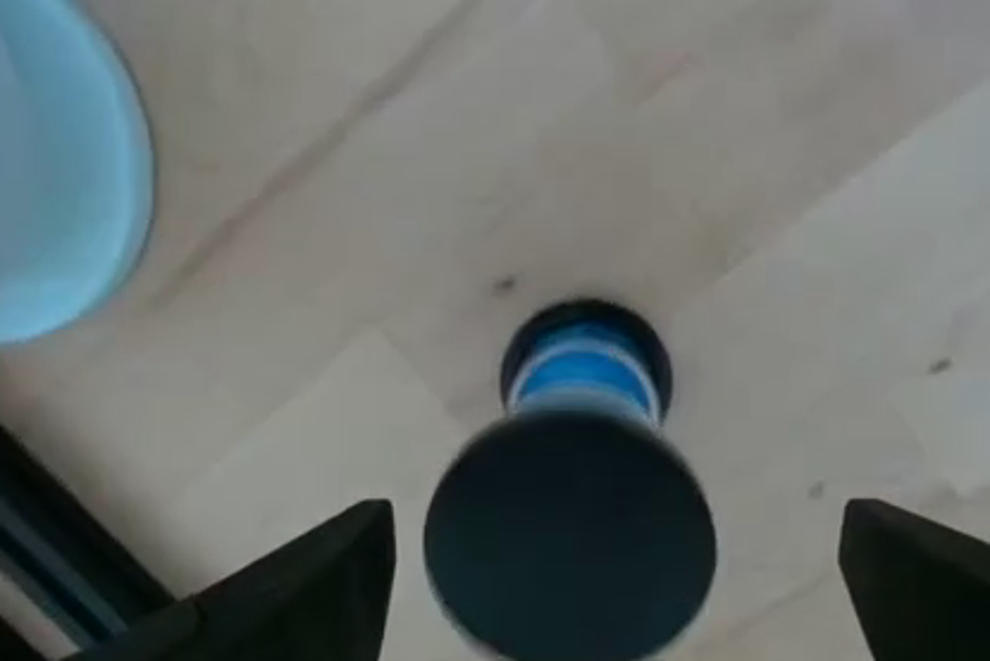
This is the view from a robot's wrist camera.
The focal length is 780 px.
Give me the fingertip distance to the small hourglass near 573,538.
about 9 mm
